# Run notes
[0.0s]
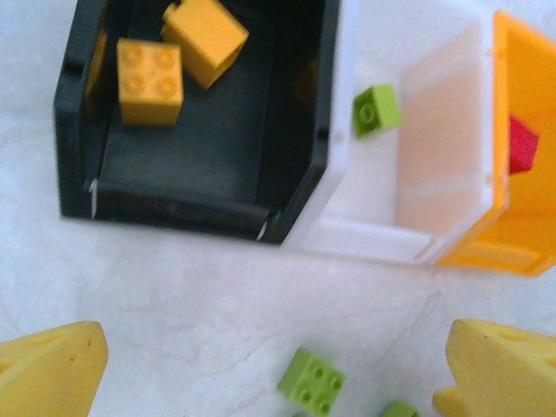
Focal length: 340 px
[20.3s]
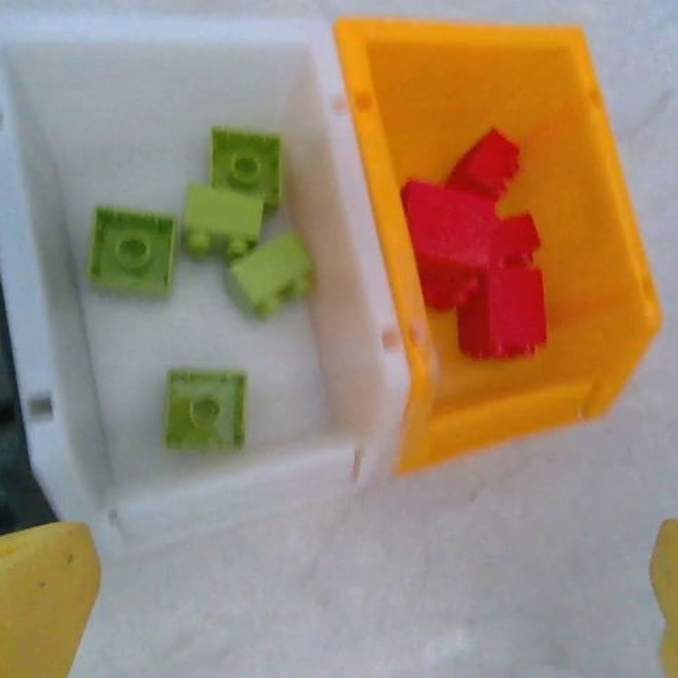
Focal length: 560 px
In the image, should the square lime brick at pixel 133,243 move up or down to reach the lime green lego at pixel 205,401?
down
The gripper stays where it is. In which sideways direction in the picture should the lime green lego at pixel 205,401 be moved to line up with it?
right
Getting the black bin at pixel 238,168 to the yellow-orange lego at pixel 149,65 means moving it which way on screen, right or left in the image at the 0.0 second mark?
left
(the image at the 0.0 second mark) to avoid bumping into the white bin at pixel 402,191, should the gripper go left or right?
left
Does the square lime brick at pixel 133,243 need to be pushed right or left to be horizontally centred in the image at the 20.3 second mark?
right
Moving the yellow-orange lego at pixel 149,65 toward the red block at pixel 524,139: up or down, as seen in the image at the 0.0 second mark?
down
